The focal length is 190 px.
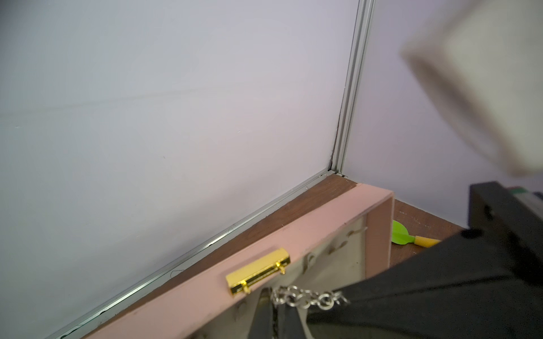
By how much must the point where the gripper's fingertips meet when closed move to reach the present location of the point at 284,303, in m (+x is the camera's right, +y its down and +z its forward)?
(0.005, -0.002, -0.016)

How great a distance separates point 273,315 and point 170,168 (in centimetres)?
31.1

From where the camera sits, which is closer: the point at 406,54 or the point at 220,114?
the point at 220,114

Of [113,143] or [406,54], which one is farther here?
[406,54]

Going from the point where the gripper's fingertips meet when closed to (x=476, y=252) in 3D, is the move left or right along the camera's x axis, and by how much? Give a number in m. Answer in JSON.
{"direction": "right", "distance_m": 0.077}

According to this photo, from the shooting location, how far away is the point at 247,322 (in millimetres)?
108

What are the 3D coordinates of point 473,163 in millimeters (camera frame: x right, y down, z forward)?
(458, -35, 431)

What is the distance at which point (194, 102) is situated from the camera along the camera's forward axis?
0.31 metres

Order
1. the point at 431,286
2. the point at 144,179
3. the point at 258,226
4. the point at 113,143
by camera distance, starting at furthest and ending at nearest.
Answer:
1. the point at 258,226
2. the point at 144,179
3. the point at 113,143
4. the point at 431,286

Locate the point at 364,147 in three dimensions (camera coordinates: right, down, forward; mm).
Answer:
(295, -95, 602)

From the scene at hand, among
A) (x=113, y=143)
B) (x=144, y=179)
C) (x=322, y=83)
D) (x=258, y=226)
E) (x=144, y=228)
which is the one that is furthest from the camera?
(x=322, y=83)

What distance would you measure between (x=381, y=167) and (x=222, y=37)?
0.54 m

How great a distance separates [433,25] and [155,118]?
57.5cm

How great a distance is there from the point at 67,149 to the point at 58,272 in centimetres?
17.7

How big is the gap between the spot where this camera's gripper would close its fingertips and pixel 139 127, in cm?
28.7

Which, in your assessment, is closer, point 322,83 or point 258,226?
point 258,226

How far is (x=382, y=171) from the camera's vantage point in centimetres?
58.9

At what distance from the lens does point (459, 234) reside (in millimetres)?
80

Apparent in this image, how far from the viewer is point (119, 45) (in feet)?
0.74

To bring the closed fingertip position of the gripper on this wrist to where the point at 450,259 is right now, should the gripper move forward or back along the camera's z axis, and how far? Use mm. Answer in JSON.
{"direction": "back", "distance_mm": 20}

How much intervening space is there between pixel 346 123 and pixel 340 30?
237 mm

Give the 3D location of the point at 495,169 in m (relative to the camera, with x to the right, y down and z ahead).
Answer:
(0.482, -0.021, 0.408)

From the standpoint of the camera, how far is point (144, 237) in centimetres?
34.2

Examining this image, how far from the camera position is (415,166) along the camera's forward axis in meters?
0.52

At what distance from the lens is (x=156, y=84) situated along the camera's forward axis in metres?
0.27

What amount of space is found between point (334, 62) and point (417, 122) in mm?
256

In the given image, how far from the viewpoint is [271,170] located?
48.3 cm
